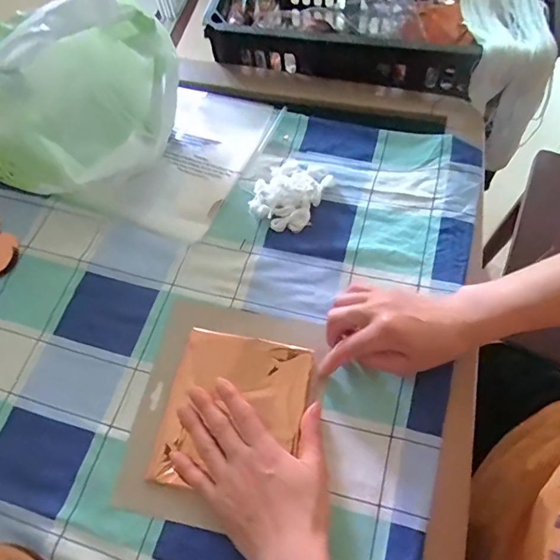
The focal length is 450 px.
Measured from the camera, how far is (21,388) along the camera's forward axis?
42.7 centimetres

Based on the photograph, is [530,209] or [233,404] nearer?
[233,404]

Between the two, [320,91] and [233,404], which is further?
[320,91]

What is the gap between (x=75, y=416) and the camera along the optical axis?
1.349 ft

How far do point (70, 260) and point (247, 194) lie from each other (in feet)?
0.679

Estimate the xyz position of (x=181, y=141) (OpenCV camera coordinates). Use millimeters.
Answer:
(-122, -171, 553)

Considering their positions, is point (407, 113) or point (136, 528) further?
point (407, 113)

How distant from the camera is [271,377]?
1.336 feet

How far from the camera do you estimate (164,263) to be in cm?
47.9

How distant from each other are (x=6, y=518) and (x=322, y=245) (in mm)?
374

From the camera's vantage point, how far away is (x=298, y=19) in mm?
846

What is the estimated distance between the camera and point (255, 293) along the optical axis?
458 mm

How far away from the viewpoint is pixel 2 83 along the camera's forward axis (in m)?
0.441

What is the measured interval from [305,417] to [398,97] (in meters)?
0.416

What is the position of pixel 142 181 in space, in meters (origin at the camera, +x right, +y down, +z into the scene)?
(-0.165, -0.118, 0.535)

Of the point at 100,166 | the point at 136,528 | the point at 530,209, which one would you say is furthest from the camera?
the point at 530,209

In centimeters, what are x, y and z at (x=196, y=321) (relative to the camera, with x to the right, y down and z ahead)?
(-8.4, 4.1, 44.6)

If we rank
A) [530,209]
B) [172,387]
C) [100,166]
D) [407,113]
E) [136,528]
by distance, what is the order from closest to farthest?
[136,528] → [172,387] → [100,166] → [407,113] → [530,209]

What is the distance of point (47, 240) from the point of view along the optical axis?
50.1 centimetres

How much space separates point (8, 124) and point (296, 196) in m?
0.297

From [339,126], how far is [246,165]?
0.435ft

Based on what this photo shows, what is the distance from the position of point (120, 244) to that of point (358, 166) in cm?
28.7

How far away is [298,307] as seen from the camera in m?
0.447
